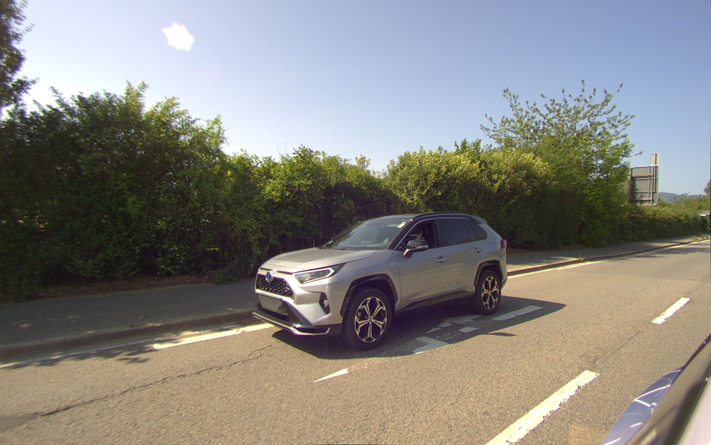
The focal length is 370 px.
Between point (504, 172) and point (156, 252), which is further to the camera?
point (504, 172)

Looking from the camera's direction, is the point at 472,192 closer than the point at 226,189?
No

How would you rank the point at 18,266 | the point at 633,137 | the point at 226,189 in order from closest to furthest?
the point at 18,266 → the point at 226,189 → the point at 633,137

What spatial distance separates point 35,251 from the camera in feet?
21.6

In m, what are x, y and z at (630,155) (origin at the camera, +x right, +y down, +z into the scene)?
(16.08, -3.50, 21.16)

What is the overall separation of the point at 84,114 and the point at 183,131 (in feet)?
5.90

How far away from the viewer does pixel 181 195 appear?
7935mm

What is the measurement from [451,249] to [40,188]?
750cm

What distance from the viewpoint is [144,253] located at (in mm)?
7976

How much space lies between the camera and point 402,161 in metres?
14.4

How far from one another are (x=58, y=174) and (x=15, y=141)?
819 millimetres

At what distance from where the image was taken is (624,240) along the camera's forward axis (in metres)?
26.0

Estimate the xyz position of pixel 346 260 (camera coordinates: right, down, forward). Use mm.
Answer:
(-51, 514, 4623)

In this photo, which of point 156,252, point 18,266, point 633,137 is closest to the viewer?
point 18,266

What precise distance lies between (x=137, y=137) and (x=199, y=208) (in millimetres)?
1879

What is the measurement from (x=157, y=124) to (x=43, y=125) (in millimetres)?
1865

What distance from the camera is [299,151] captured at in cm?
941

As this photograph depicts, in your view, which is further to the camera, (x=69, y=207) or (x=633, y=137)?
(x=633, y=137)

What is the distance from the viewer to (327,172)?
10.5 meters

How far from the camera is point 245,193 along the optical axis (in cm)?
928

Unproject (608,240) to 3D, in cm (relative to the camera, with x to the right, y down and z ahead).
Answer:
(1772, 147, 2524)

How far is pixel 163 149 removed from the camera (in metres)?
7.51

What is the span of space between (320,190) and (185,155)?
3.73m
